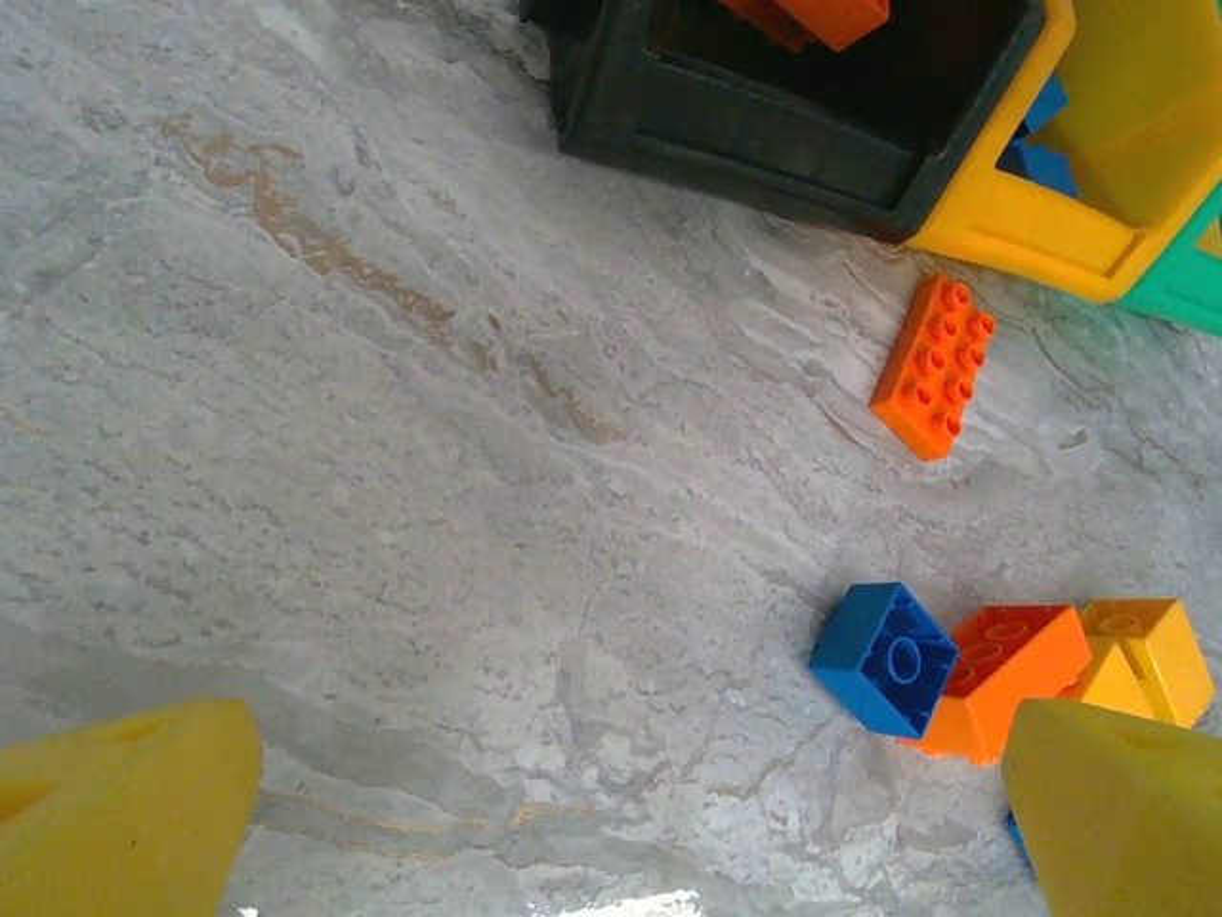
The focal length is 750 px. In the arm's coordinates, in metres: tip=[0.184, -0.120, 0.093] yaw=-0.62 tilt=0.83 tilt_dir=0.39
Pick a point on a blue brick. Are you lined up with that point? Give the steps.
Blue brick: at (884, 658)
Going straight down, the gripper lands at: (435, 694)
Error right in the image ≈ 0.121 m
Error up in the image ≈ 0.008 m
Image right, in the arm's axes = (cos(yaw), sin(yaw)) = (cos(-0.62), sin(-0.62)) = (0.814, -0.581)
Image up, in the arm's axes = (-sin(yaw), cos(yaw)) = (0.581, 0.814)
Move = error right × image right + error up × image up = 0.121 × (0.814, -0.581) + 0.008 × (0.581, 0.814) = (0.103, -0.064) m
Target = tip + move = (0.184, -0.120) + (0.103, -0.064) = (0.287, -0.184) m
Length of the move = √(0.103² + (-0.064)²) = 0.121 m
Lined up (within 0.02 m)? 0.121 ≥ 0.02, so no
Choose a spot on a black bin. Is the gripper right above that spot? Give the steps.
Black bin: at (850, 138)
Going straight down, the gripper lands at: (435, 694)
Error right in the image ≈ 0.093 m
Error up in the image ≈ 0.146 m
Image right, in the arm's axes = (cos(yaw), sin(yaw)) = (cos(-0.62), sin(-0.62)) = (0.814, -0.581)
Image up, in the arm's axes = (-sin(yaw), cos(yaw)) = (0.581, 0.814)
Move = error right × image right + error up × image up = 0.093 × (0.814, -0.581) + 0.146 × (0.581, 0.814) = (0.161, 0.065) m
Target = tip + move = (0.184, -0.120) + (0.161, 0.065) = (0.345, -0.055) m
Length of the move = √(0.161² + 0.065²) = 0.174 m
Lined up (within 0.02 m)? 0.174 ≥ 0.02, so no
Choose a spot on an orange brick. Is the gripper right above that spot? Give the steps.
Orange brick: at (927, 386)
Going straight down, the gripper lands at: (435, 694)
Error right in the image ≈ 0.156 m
Error up in the image ≈ 0.094 m
Image right, in the arm's axes = (cos(yaw), sin(yaw)) = (cos(-0.62), sin(-0.62)) = (0.814, -0.581)
Image up, in the arm's axes = (-sin(yaw), cos(yaw)) = (0.581, 0.814)
Move = error right × image right + error up × image up = 0.156 × (0.814, -0.581) + 0.094 × (0.581, 0.814) = (0.182, -0.014) m
Target = tip + move = (0.184, -0.120) + (0.182, -0.014) = (0.366, -0.134) m
Length of the move = √(0.182² + (-0.014)²) = 0.183 m
Lined up (within 0.02 m)? 0.183 ≥ 0.02, so no
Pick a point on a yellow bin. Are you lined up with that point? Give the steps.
Yellow bin: at (1138, 65)
Going straight down, the gripper lands at: (435, 694)
Error right in the image ≈ 0.240 m
Error up in the image ≈ 0.224 m
Image right, in the arm's axes = (cos(yaw), sin(yaw)) = (cos(-0.62), sin(-0.62)) = (0.814, -0.581)
Image up, in the arm's axes = (-sin(yaw), cos(yaw)) = (0.581, 0.814)
Move = error right × image right + error up × image up = 0.240 × (0.814, -0.581) + 0.224 × (0.581, 0.814) = (0.326, 0.043) m
Target = tip + move = (0.184, -0.120) + (0.326, 0.043) = (0.510, -0.077) m
Length of the move = √(0.326² + 0.043²) = 0.329 m
Lined up (within 0.02 m)? 0.329 ≥ 0.02, so no
